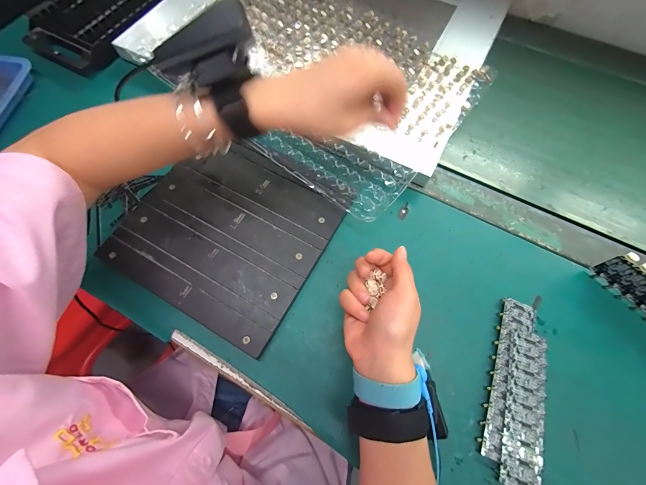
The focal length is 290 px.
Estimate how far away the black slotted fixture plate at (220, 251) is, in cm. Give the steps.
Endpoints: (142, 197), (297, 296)
Real size ~ 22.2 cm
Apparent size = sqrt((297 - 142)**2 + (296 - 197)**2) = 184 px
Distance from the camera = focal length * real size / apparent size = 290 * 22.2 / 184 = 35.0 cm
